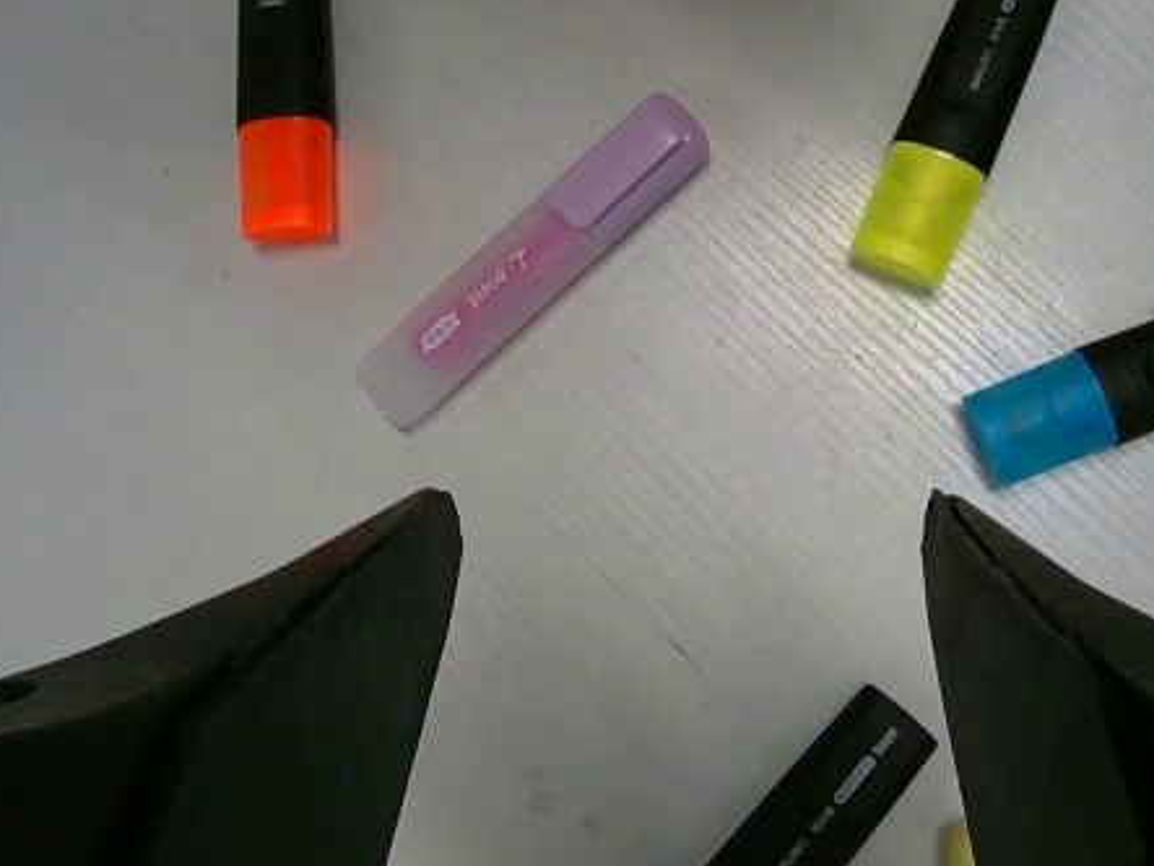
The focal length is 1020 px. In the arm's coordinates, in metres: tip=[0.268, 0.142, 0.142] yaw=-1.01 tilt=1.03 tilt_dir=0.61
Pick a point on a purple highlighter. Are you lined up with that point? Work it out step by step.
Purple highlighter: at (770, 856)
Going straight down, the gripper lands at: (745, 534)
Error right in the image ≈ 0.008 m
Error up in the image ≈ -0.081 m
Image right, in the arm's axes = (cos(yaw), sin(yaw)) = (cos(-1.01), sin(-1.01)) = (0.532, -0.847)
Image up, in the arm's axes = (-sin(yaw), cos(yaw)) = (0.847, 0.532)
Move = error right × image right + error up × image up = 0.008 × (0.532, -0.847) + (-0.081) × (0.847, 0.532) = (-0.064, -0.050) m
New position = tip + move = (0.268, 0.142) + (-0.064, -0.050) = (0.204, 0.092) m
Length of the move = √((-0.064)² + (-0.050)²) = 0.081 m
Lined up (within 0.02 m)? 0.081 ≥ 0.02, so no
